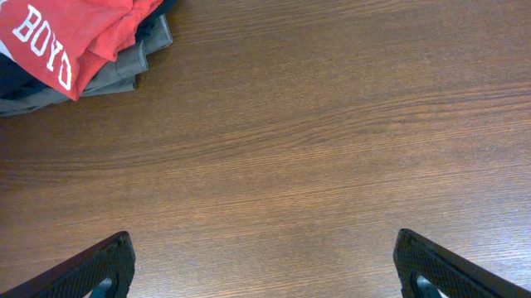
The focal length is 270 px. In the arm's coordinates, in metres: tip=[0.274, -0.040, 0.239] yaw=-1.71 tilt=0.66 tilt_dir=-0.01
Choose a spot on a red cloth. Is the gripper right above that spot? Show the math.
Red cloth: pixel (89, 26)
Spot straight below the gripper: (283, 214)
Error right in the image: about -0.231 m
Error up in the image: about 0.219 m
Image right, in the arm's axes = (cos(yaw), sin(yaw)) = (cos(-1.71), sin(-1.71)) = (-0.139, -0.990)
Image up, in the arm's axes = (-sin(yaw), cos(yaw)) = (0.990, -0.139)
Move = error right * image right + error up * image up = -0.231 * (-0.139, -0.990) + 0.219 * (0.990, -0.139) = (0.249, 0.198) m
New position = tip + move = (0.274, -0.040) + (0.249, 0.198) = (0.523, 0.158) m
Length of the move = sqrt(0.249^2 + 0.198^2) = 0.318 m
Lined up (within 0.02 m)? 0.318 >= 0.02, so no
